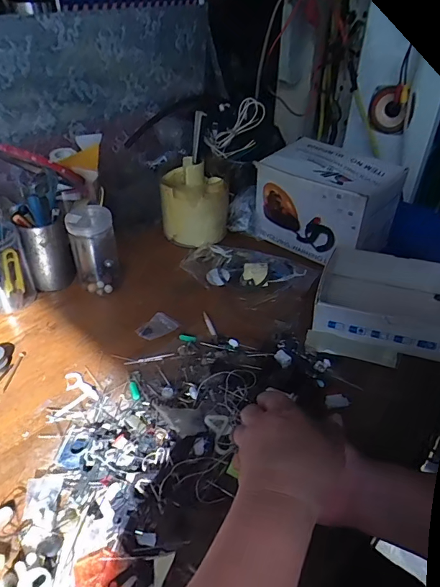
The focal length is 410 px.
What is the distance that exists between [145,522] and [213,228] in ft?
1.60

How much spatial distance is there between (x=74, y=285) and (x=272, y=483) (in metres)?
0.48

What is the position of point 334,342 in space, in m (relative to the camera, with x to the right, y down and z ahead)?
(0.155, 0.066, 0.558)

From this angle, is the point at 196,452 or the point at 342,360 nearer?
the point at 196,452

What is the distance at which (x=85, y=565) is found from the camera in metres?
0.35

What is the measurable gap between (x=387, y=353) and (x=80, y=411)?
0.39m

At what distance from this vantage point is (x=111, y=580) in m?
0.34

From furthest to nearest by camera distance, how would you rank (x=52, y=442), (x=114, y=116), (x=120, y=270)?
(x=114, y=116), (x=120, y=270), (x=52, y=442)

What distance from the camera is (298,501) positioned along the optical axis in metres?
0.24

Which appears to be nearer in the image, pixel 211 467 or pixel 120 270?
pixel 211 467

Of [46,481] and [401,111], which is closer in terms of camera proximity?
[46,481]

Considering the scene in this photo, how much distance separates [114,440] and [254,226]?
1.517ft

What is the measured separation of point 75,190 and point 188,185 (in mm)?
186

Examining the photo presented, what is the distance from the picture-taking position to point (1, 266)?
56.2cm

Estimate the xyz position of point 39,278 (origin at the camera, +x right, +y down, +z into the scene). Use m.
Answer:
(-0.276, -0.023, 0.630)

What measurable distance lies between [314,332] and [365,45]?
1.656 ft

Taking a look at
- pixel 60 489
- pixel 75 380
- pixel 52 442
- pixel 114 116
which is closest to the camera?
pixel 60 489

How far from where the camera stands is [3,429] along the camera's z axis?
1.492 ft

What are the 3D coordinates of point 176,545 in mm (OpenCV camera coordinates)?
(-38, 222, 363)

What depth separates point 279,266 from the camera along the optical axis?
2.200 ft

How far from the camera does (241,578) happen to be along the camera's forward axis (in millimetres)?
205

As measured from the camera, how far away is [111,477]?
40.4 centimetres

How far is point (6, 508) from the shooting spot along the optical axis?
383 mm
